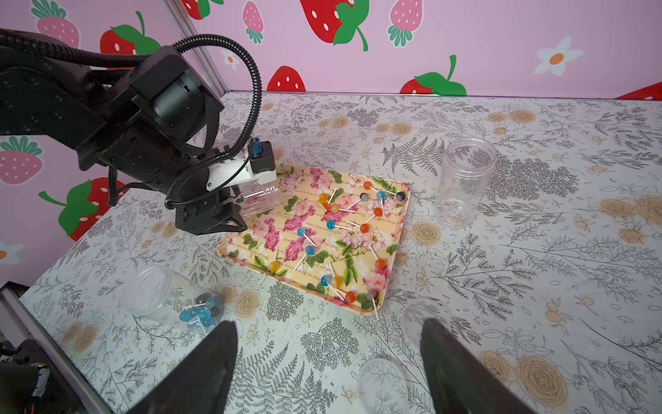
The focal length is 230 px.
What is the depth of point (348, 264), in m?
0.349
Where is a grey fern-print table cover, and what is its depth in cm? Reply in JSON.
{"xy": [541, 281], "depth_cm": 28.2}
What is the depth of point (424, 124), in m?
0.490
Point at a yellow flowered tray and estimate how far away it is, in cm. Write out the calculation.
Location: (270, 242)
Edges: (296, 288), (328, 170)
Size in pixels = sqrt((328 - 296)^2 + (288 - 170)^2) = 122 px
Physical size: about 21.6 cm
Depth = focal length * physical size / size in pixels = 230 * 21.6 / 122 = 40.7 cm
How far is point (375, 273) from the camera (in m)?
0.331
